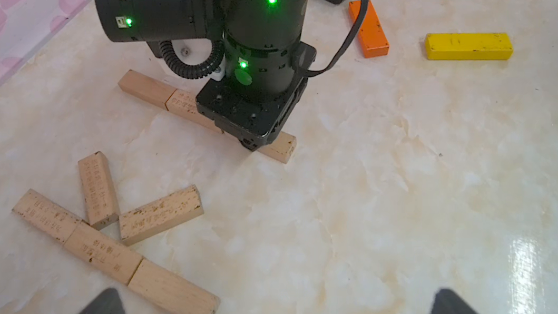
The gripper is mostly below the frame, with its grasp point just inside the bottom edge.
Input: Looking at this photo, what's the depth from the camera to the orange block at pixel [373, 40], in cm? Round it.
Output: The orange block at pixel [373, 40] sits 43 cm from the camera.
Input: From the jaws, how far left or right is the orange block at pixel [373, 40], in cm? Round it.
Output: Taken left-right from the claw, the orange block at pixel [373, 40] is located 12 cm to the right.
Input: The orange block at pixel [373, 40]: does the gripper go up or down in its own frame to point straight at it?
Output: For pointing at the orange block at pixel [373, 40], the required vertical shift in the gripper's frame is down.
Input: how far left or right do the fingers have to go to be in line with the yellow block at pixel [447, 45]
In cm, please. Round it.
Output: Measured sideways from the fingers, the position of the yellow block at pixel [447, 45] is 20 cm to the right.
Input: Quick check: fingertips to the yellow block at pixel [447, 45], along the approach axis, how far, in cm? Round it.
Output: Looking down the gripper's axis, the fingertips are behind the yellow block at pixel [447, 45] by 33 cm.
